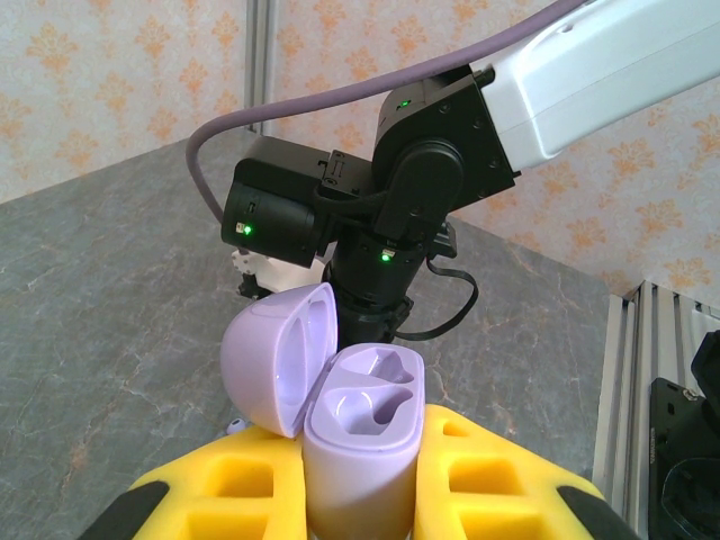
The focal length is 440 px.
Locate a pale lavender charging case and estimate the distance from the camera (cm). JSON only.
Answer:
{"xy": [362, 444], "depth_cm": 6.8}

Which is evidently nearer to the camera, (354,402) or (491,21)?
(354,402)

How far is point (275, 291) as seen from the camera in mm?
347

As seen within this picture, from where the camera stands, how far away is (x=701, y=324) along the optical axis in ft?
1.944

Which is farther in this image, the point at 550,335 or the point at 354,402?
the point at 550,335

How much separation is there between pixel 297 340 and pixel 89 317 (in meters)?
0.418

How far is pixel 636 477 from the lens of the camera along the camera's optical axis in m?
0.395

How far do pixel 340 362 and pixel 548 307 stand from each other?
534 millimetres

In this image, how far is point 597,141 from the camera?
0.602m

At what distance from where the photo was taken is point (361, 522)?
0.071 m

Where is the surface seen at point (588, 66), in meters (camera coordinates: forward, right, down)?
(0.195, 0.104, -0.091)

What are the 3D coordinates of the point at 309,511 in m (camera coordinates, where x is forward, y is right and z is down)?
(0.073, -0.007, 0.040)

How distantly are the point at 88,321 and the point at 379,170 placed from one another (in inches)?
13.55

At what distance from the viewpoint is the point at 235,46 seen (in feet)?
2.497

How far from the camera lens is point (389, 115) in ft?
0.753

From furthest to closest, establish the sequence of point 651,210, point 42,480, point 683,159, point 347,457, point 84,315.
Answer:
point 651,210 > point 683,159 > point 84,315 > point 42,480 > point 347,457

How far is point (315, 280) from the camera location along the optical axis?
14.05 inches

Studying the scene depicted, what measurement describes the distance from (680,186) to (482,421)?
43.5cm
